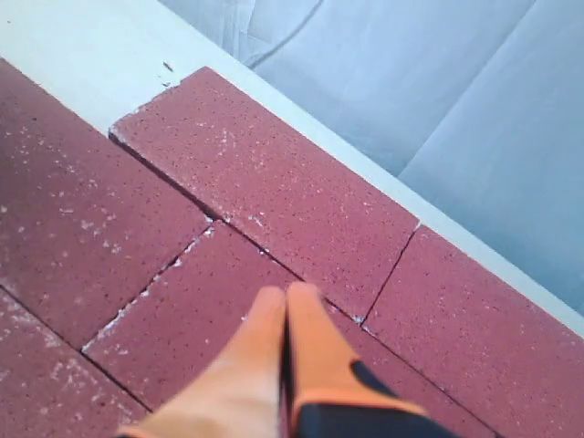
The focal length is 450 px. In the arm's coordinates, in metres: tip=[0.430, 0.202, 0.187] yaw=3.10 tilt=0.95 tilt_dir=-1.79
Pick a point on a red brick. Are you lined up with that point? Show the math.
Red brick: at (481, 341)
Going straight down, the gripper lands at: (211, 409)
Error right in the image ≈ 0.192 m
Error up in the image ≈ 0.056 m
Image right, in the arm's axes = (cos(yaw), sin(yaw)) = (cos(3.10), sin(3.10)) = (-0.999, 0.042)
Image up, in the arm's axes = (-sin(yaw), cos(yaw)) = (-0.042, -0.999)
Move = error right * image right + error up * image up = 0.192 * (-0.999, 0.042) + 0.056 * (-0.042, -0.999) = (-0.194, -0.048) m
Goal = tip + move = (0.430, 0.202) + (-0.194, -0.048) = (0.236, 0.154) m
Length of the move = sqrt((-0.194)^2 + (-0.048)^2) = 0.200 m
Lined up (within 0.02 m)? 0.200 >= 0.02, so no
